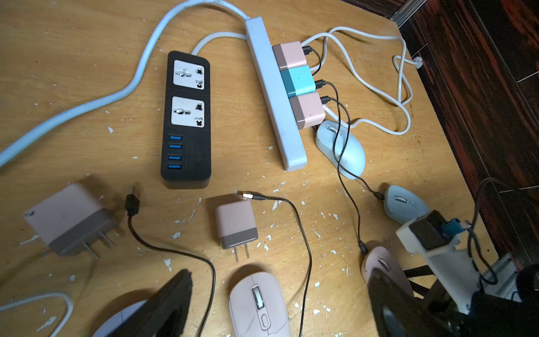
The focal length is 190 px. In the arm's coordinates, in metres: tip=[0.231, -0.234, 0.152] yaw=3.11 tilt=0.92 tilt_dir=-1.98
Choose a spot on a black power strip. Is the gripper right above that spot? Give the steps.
Black power strip: pixel (186, 116)
Where the gripper would land: (222, 260)
Error right in the image ≈ -0.061 m
Error up in the image ≈ 0.143 m
Image right, in the arm's axes = (cos(yaw), sin(yaw)) = (cos(3.11), sin(3.11)) = (-1.000, 0.032)
Image up, in the arm's axes = (-sin(yaw), cos(yaw)) = (-0.032, -1.000)
Move = error right * image right + error up * image up = -0.061 * (-1.000, 0.032) + 0.143 * (-0.032, -1.000) = (0.056, -0.145) m
Goal = tip + move = (0.231, -0.234) + (0.056, -0.145) = (0.287, -0.379) m
Length of the move = sqrt(0.056^2 + (-0.145)^2) = 0.155 m
Lined up (within 0.02 m)? 0.155 >= 0.02, so no
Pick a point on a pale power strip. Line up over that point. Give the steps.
Pale power strip: pixel (273, 93)
Where the gripper would land: (222, 260)
Error right in the image ≈ 0.041 m
Error up in the image ≈ 0.198 m
Image right, in the arm's axes = (cos(yaw), sin(yaw)) = (cos(3.11), sin(3.11)) = (-1.000, 0.032)
Image up, in the arm's axes = (-sin(yaw), cos(yaw)) = (-0.032, -1.000)
Move = error right * image right + error up * image up = 0.041 * (-1.000, 0.032) + 0.198 * (-0.032, -1.000) = (-0.047, -0.197) m
Goal = tip + move = (0.231, -0.234) + (-0.047, -0.197) = (0.184, -0.431) m
Length of the move = sqrt((-0.047)^2 + (-0.197)^2) = 0.203 m
Already lined up (within 0.02 m)? 0.203 >= 0.02, so no
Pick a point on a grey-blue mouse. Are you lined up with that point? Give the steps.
Grey-blue mouse: pixel (406, 204)
Where the gripper would land: (222, 260)
Error right in the image ≈ 0.302 m
Error up in the image ≈ 0.080 m
Image right, in the arm's axes = (cos(yaw), sin(yaw)) = (cos(3.11), sin(3.11)) = (-1.000, 0.032)
Image up, in the arm's axes = (-sin(yaw), cos(yaw)) = (-0.032, -1.000)
Move = error right * image right + error up * image up = 0.302 * (-1.000, 0.032) + 0.080 * (-0.032, -1.000) = (-0.305, -0.070) m
Goal = tip + move = (0.231, -0.234) + (-0.305, -0.070) = (-0.074, -0.304) m
Length of the move = sqrt((-0.305)^2 + (-0.070)^2) = 0.313 m
Lined up (within 0.02 m)? 0.313 >= 0.02, so no
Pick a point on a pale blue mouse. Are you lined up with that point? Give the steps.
Pale blue mouse: pixel (354, 158)
Where the gripper would land: (222, 260)
Error right in the image ≈ 0.190 m
Error up in the image ≈ 0.140 m
Image right, in the arm's axes = (cos(yaw), sin(yaw)) = (cos(3.11), sin(3.11)) = (-1.000, 0.032)
Image up, in the arm's axes = (-sin(yaw), cos(yaw)) = (-0.032, -1.000)
Move = error right * image right + error up * image up = 0.190 * (-1.000, 0.032) + 0.140 * (-0.032, -1.000) = (-0.194, -0.134) m
Goal = tip + move = (0.231, -0.234) + (-0.194, -0.134) = (0.037, -0.368) m
Length of the move = sqrt((-0.194)^2 + (-0.134)^2) = 0.236 m
Lined up (within 0.02 m)? 0.236 >= 0.02, so no
